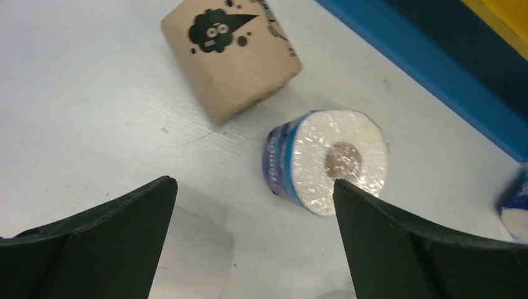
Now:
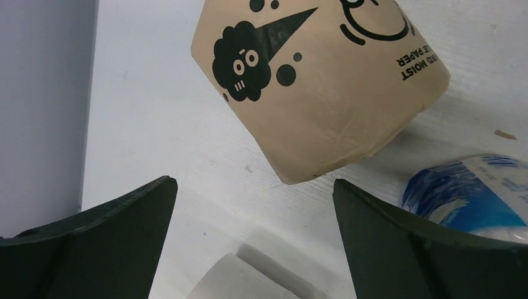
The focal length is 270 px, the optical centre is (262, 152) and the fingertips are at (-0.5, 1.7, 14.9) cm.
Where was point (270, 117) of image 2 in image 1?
[227, 62]
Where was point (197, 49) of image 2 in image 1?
[173, 18]
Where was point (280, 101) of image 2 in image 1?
[236, 54]
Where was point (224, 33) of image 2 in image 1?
[205, 11]
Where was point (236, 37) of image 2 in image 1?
[213, 15]
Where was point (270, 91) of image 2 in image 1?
[230, 48]
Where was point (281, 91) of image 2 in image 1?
[237, 49]
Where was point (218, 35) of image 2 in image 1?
[200, 12]
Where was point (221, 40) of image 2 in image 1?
[202, 15]
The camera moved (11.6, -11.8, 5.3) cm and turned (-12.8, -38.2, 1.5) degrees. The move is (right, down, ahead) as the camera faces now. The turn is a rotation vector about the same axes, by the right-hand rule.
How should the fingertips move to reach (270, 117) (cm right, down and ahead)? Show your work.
Same point in image 1: (227, 62)
Lens distortion: small
Without the rotation = (227, 62) rotated by (12.8, 38.2, -1.5) degrees = (428, -37)
Parallax in x = 428 − 270 = 158 px
Pixels from centre = 428 − 262 = 166 px
Depth = (focal length × move right − pixels from centre × move ahead) ÷ parallax = (270 × 11.6 − 166 × 5.3) ÷ 158 = (3132 − 879.8) ÷ 158 = 2252.2 ÷ 158 = 14.3 cm
Right of the camera = (x − centre x) × depth ÷ focal length = (270 − 262) × 14.3 ÷ 270 = 0.4 cm
Down from the camera = (y − centre y) × depth ÷ focal length = (117 − 152) × 14.3 ÷ 270 = -1.9 cm
From the fingertips = (right, down, depth) − fingertips = (0.4, -1.9, 14.3) − (-0.5, 1.7, 14.9) = (0.9, -3.6, -0.6) cm
Between the fingers? no
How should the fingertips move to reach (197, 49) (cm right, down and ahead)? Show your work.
Same point in image 1: (173, 18)
Lens distortion: small
Without the rotation = (173, 18) rotated by (12.8, 38.2, -1.5) degrees = (356, -70)
Parallax in x = 356 − 197 = 159 px
Pixels from centre = 356 − 262 = 94 px
Depth = (focal length × move right − pixels from centre × move ahead) ÷ parallax = (270 × 11.6 − 94 × 5.3) ÷ 159 = (3132 − 498.2) ÷ 159 = 2633.8 ÷ 159 = 16.6 cm
Right of the camera = (x − centre x) × depth ÷ focal length = (197 − 262) × 16.6 ÷ 270 = -4.0 cm
Down from the camera = (y − centre y) × depth ÷ focal length = (49 − 152) × 16.6 ÷ 270 = -6.3 cm
From the fingertips = (right, down, depth) − fingertips = (-4.0, -6.3, 16.6) − (-0.5, 1.7, 14.9) = (-3.5, -8.0, 1.7) cm
Between the fingers? no
